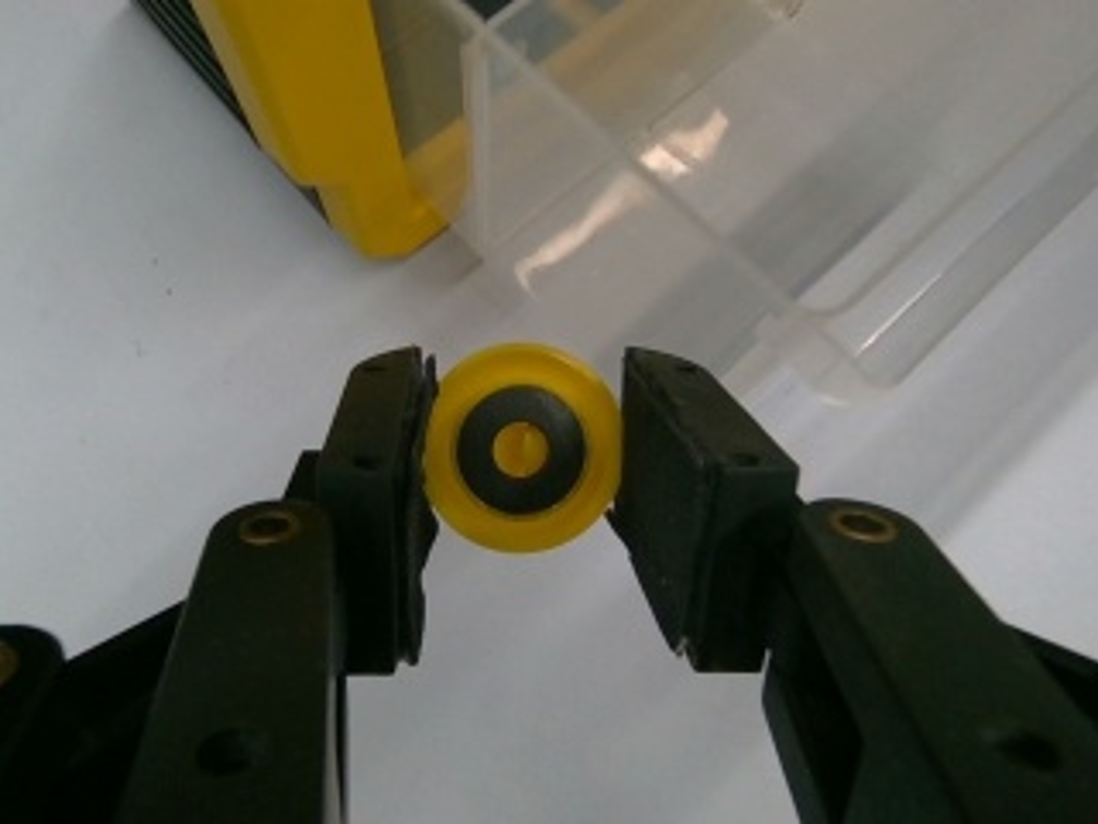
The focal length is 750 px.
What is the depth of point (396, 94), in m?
0.151
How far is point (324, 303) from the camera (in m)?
0.213
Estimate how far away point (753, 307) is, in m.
0.103
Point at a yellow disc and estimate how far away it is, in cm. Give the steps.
Pixel: (547, 454)
Edge pixels: (521, 345), (521, 551)
Size in the image = 551 - 345 = 206 px
Actual size ≈ 2.6 cm
Depth = focal length · actual size / size in the image = 750 · 2.6 / 206 = 9.5 cm
